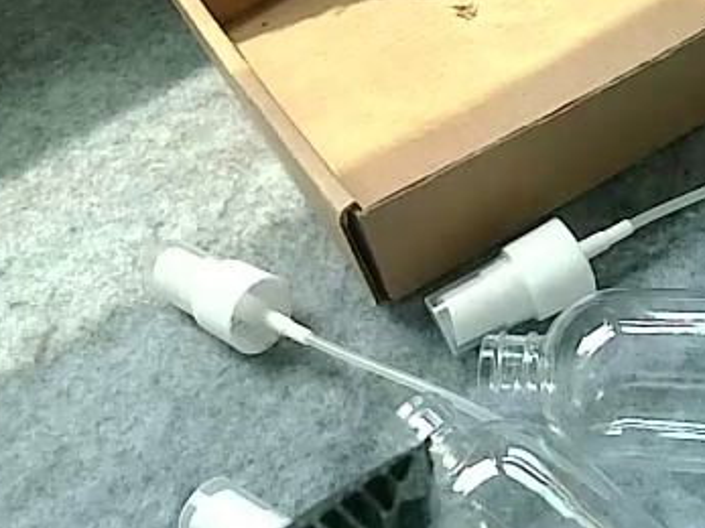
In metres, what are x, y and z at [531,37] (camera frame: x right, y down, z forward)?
(0.059, -0.075, 0.305)

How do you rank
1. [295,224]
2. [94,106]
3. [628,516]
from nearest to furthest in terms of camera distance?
[628,516]
[295,224]
[94,106]

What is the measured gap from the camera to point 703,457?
20.9 centimetres

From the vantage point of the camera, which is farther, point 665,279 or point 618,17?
point 618,17

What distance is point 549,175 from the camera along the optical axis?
246 millimetres

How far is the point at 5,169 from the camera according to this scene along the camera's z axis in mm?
336

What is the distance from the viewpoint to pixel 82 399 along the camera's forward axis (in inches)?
10.59

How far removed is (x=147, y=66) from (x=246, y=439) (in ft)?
0.536

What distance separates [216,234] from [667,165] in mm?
138

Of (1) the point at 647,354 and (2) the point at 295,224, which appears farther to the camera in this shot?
(2) the point at 295,224

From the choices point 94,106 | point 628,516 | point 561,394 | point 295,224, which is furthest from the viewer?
point 94,106

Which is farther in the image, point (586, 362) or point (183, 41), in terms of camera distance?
point (183, 41)

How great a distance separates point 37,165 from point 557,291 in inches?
7.61

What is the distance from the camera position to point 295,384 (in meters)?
0.252

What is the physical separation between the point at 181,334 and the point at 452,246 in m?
0.084

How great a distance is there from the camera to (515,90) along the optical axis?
294 millimetres

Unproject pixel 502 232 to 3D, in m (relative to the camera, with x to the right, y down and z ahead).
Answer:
(0.042, -0.009, 0.254)

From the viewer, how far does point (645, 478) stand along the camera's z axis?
0.210m

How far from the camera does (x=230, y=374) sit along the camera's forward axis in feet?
0.853

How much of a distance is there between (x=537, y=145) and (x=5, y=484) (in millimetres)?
170

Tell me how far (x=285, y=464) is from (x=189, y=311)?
55 mm

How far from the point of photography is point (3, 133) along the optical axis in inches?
13.70

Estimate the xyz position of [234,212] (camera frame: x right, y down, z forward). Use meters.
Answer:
(-0.037, -0.016, 0.296)
